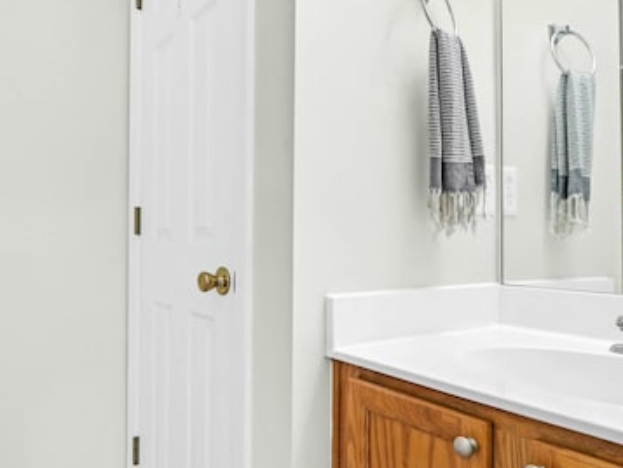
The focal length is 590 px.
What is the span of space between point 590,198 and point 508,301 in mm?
300

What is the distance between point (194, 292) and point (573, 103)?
3.34 feet

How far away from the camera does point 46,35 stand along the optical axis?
1.72m

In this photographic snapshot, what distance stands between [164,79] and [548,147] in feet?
3.38

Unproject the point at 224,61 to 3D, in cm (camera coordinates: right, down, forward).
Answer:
(-21, -41, 140)

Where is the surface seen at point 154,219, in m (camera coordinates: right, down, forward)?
(-0.47, -0.04, 1.73)

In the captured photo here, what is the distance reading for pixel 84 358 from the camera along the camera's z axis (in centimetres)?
178

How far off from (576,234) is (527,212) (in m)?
0.13

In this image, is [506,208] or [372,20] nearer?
[372,20]

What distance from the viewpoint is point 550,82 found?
5.05 feet

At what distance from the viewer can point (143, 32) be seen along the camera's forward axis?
181cm

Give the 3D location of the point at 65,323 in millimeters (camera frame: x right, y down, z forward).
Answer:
(-771, 282, 1744)

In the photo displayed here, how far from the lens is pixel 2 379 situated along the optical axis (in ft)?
5.31

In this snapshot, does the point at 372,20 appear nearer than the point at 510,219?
Yes

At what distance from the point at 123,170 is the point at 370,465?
1.22 metres

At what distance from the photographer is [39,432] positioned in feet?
5.53

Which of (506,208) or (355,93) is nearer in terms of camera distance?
(355,93)

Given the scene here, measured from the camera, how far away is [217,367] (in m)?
1.40

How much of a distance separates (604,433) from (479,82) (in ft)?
3.22

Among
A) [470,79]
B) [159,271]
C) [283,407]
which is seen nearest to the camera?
[283,407]

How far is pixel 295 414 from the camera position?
3.83ft

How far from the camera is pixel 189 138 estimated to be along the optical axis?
1551 mm

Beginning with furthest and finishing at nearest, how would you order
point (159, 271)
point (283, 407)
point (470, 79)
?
point (159, 271) > point (470, 79) > point (283, 407)
